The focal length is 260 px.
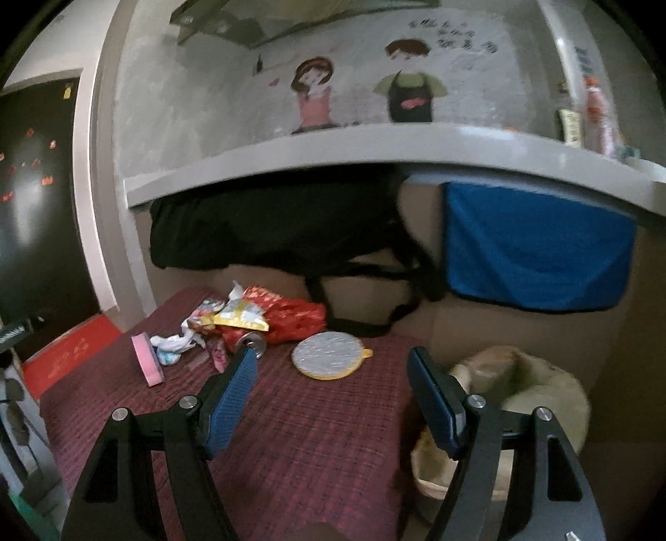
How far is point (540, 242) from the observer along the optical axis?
26.7cm

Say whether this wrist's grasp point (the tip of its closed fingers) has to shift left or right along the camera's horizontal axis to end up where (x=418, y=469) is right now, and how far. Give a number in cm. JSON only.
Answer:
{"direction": "right", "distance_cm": 10.1}

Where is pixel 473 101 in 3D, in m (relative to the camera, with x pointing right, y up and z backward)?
(0.491, 0.623, -0.619)

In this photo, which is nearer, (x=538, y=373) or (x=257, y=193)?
(x=538, y=373)

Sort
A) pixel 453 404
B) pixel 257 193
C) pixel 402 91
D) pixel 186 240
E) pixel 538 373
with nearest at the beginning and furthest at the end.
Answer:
pixel 453 404 < pixel 538 373 < pixel 257 193 < pixel 186 240 < pixel 402 91

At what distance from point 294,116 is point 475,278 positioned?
3.190ft

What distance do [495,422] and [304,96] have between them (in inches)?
45.25

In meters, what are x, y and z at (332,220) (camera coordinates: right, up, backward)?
(0.002, 0.093, -0.385)

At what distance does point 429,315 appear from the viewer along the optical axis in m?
0.40

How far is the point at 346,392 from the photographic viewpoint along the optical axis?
1.051 ft

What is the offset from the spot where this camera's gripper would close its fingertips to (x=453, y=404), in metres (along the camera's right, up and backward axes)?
(0.038, -0.003, 0.060)

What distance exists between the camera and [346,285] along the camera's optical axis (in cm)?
44.4

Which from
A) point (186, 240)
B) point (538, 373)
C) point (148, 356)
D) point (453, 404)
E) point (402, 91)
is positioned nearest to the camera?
point (453, 404)

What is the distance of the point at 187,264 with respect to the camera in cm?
56.4

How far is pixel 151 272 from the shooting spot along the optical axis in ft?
2.50

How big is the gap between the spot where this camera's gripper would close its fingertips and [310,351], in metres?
0.27

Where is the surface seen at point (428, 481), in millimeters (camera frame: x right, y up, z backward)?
(111, -228, -210)

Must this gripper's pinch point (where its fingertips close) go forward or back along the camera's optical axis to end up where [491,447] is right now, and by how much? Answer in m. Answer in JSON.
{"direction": "back", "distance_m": 0.080}

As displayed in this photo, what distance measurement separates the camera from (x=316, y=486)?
0.20 m

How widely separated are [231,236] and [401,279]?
1.102 ft

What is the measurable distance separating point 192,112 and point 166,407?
3.656 feet

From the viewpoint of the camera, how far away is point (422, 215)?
13.54 inches

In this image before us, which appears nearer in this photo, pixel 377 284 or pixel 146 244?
pixel 377 284

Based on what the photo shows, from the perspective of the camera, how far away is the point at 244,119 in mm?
998

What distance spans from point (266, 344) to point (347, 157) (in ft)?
1.01

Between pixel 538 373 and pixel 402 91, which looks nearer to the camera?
pixel 538 373

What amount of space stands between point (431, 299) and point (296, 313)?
0.672ft
